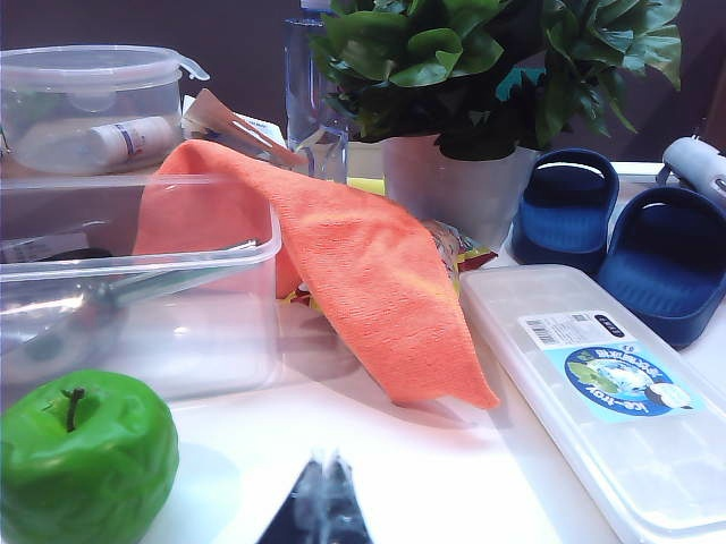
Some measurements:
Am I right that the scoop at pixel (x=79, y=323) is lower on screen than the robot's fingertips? No
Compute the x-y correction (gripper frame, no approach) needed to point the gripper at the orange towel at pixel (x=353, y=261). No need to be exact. Left: 6mm; down: 89mm
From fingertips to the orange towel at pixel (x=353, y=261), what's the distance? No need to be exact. Roughly 244mm
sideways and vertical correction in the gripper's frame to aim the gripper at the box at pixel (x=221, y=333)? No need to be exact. Left: 85mm; down: 116mm
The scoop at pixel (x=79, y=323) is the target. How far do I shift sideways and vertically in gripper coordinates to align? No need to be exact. Left: 157mm; down: 96mm
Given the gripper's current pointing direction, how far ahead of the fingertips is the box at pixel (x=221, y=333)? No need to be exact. Roughly 184mm
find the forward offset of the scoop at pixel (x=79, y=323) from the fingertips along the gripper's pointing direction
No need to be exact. Roughly 167mm
